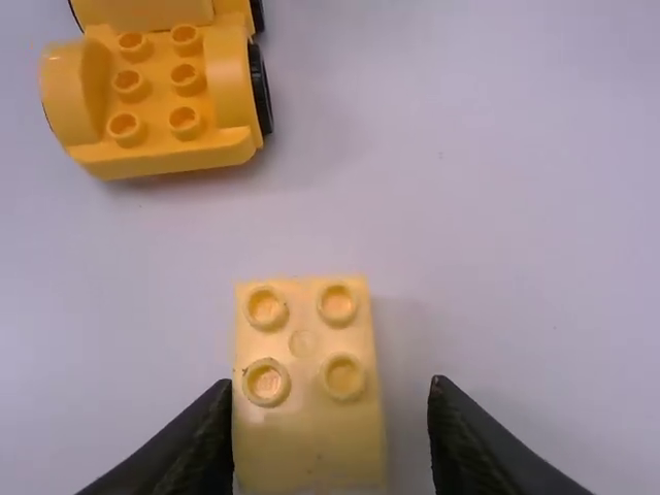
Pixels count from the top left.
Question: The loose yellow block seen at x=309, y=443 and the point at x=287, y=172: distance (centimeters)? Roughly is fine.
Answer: about 8cm

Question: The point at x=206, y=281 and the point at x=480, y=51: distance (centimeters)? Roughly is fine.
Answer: about 13cm

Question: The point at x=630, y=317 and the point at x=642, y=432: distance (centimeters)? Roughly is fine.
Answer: about 3cm

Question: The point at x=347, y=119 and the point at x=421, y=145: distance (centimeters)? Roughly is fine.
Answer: about 3cm

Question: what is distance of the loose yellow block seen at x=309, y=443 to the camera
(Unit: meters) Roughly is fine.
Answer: about 0.08m

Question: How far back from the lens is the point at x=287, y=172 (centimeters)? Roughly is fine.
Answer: about 13cm

